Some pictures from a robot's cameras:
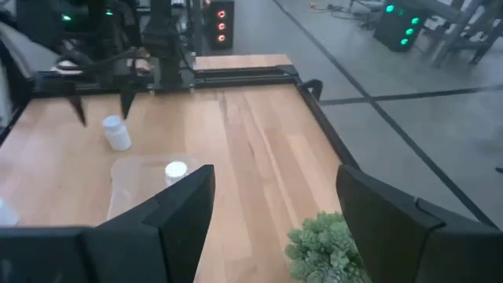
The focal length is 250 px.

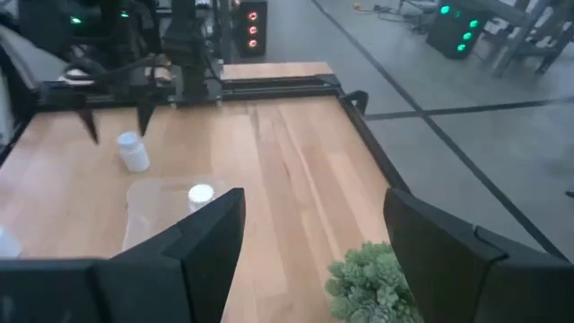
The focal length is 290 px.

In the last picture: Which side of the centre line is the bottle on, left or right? Left.
